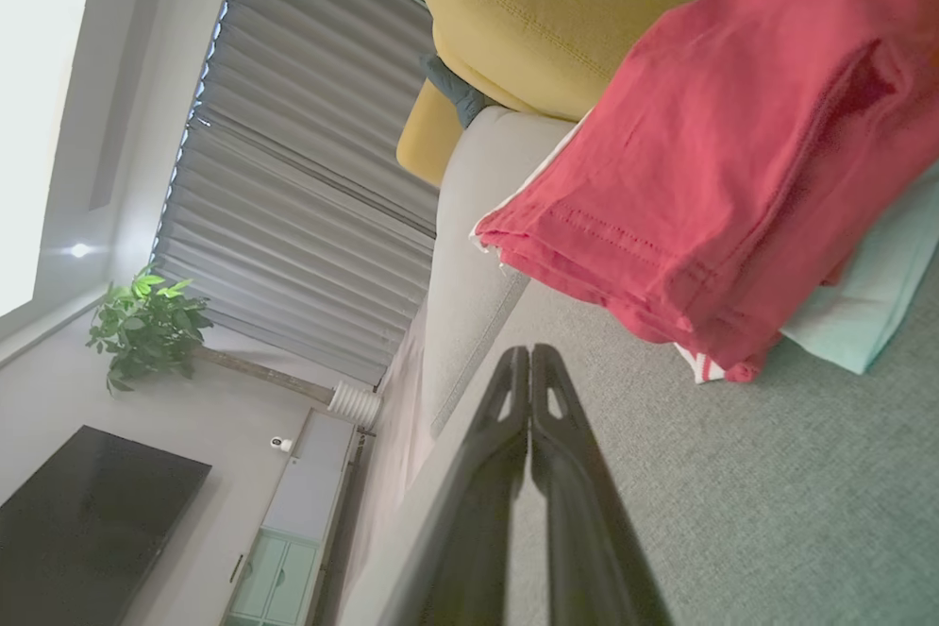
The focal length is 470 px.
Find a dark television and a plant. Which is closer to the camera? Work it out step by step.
Dark television: pixel (48, 567), depth ≈ 191.5 cm
Plant: pixel (149, 320), depth ≈ 297.9 cm
Compare the depths: 191.5 < 297.9
Answer: dark television
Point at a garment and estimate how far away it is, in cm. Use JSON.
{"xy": [791, 95], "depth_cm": 13.5}
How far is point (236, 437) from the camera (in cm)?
310.7
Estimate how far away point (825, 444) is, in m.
0.140
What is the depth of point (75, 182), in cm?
285.2
